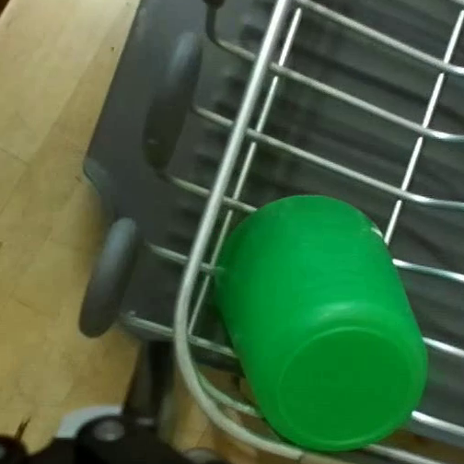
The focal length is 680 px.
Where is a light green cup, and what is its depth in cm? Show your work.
Position in the image: (312, 300)
Edge pixels: (237, 355), (404, 290)
Size in pixels = √((404 − 237)² + (355 − 290)²) = 179 px
Real size ≈ 6.0 cm
Depth = focal length × real size ÷ size in pixels = 680 × 6.0 ÷ 179 = 22.8 cm
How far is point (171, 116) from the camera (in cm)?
19.6
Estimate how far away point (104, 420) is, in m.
0.116
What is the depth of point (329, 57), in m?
0.296
